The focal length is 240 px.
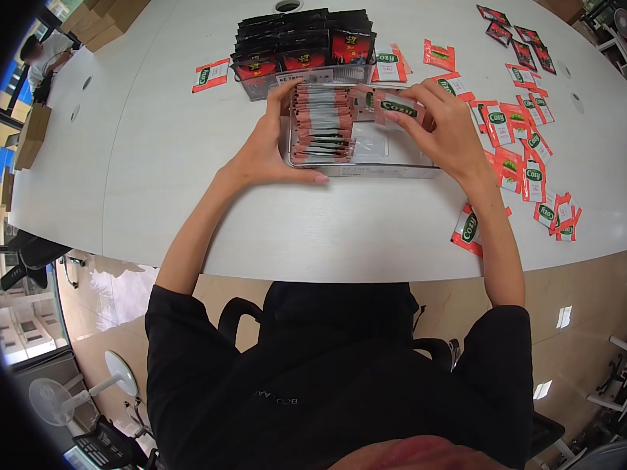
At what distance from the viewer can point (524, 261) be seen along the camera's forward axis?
30.4cm

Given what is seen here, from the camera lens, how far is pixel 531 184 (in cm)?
29.5

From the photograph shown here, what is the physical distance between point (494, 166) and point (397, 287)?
0.374m

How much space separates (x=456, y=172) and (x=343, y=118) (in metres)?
0.150

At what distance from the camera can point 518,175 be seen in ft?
0.988

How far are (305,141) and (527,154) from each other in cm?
40.7

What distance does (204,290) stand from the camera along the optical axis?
43.37 inches

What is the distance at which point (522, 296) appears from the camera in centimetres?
25.6

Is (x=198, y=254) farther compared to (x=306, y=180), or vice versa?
(x=198, y=254)

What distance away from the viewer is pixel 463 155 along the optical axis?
0.719 ft

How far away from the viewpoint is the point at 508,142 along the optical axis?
0.302 meters

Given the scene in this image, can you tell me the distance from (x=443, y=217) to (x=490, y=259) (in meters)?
0.098

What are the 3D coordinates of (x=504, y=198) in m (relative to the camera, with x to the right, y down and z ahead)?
(0.321, -0.058, 0.309)

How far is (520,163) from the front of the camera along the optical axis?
0.982 ft

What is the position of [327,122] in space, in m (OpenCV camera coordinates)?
(0.014, -0.134, 0.265)

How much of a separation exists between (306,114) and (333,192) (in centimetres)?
12.1

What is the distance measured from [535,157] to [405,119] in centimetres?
31.0

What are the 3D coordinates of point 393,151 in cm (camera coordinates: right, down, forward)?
(11.8, -12.4, 33.0)

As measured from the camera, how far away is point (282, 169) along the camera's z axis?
295 millimetres
